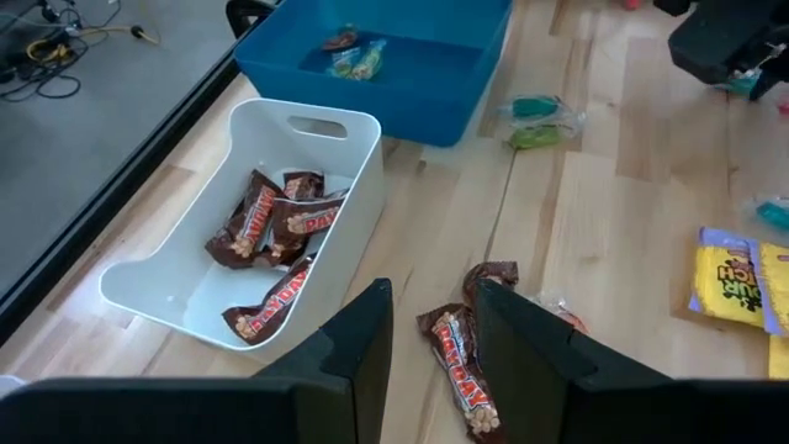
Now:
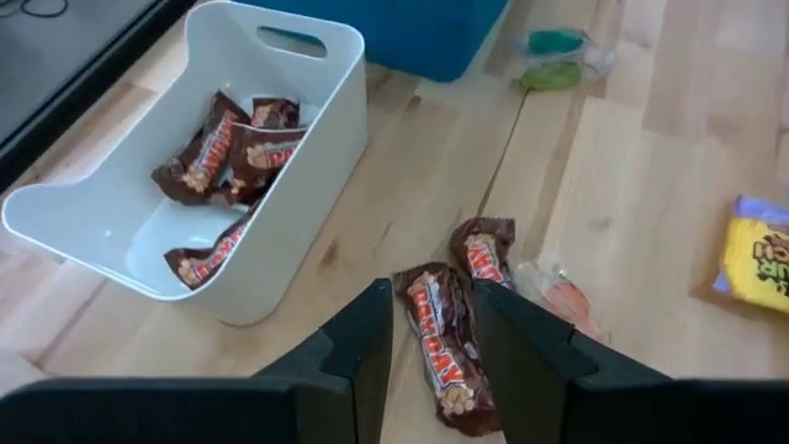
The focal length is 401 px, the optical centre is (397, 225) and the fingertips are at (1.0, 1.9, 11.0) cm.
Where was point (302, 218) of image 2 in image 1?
[339, 274]
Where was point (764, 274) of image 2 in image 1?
[729, 293]
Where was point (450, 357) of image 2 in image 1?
[474, 383]
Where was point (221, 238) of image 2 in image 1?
[268, 296]
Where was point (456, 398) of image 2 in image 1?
[483, 418]
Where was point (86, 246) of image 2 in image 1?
[156, 310]
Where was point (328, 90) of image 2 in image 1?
[354, 165]
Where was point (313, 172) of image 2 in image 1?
[347, 234]
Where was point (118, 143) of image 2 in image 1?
[180, 220]
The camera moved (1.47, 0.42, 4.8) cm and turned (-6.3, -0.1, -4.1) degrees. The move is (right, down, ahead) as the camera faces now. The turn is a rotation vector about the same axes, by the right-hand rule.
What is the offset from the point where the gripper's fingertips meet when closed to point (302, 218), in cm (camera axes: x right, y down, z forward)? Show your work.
In image 1: (339, 274)
Lens distortion: small
Without the rotation = (339, 274) rotated by (6.3, 0.1, 4.1) degrees = (338, 225)
Disparity in x = 338 - 302 = 36 px
Pixels from centre = 338 - 397 = -59 px
Depth = (focal length · move right - pixels from centre · move ahead) / disparity = (401 · 1.47 - (-59) · 4.8) / 36 = (589.47 - (-283.2)) / 36 = 872.67 / 36 = 24.2 cm
Right of the camera = (x - centre x) · depth / focal length = (302 - 397) · 24.2 / 401 = -5.7 cm
Down from the camera = (y - centre y) · depth / focal length = (218 - 225) · 24.2 / 401 = -0.4 cm
Offset = (right, down, depth) - fingertips = (-5.7, -0.4, 24.2) - (1.0, 1.9, 11.0) = (-6.7, -2.3, 13.2) cm
Is that point where the fingertips would close? no
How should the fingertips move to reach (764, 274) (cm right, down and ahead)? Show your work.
In image 1: (729, 293)
Lens distortion: small
Without the rotation = (729, 293) rotated by (6.3, 0.1, 4.1) degrees = (721, 272)
Disparity in x = 721 - 764 = -43 px
Pixels from centre = 721 - 397 = 324 px
Depth = (focal length · move right - pixels from centre · move ahead) / disparity = (401 · 1.47 - 324 · 4.8) / (-43) = (589.47 - 1555.2) / (-43) = -965.73 / (-43) = 22.5 cm
Right of the camera ≈ 20.9 cm
Down from the camera ≈ 2.8 cm
Offset = (right, down, depth) - fingertips = (20.9, 2.8, 22.5) - (1.0, 1.9, 11.0) = (19.9, 0.9, 11.5) cm
Is that point where the fingertips would close? no
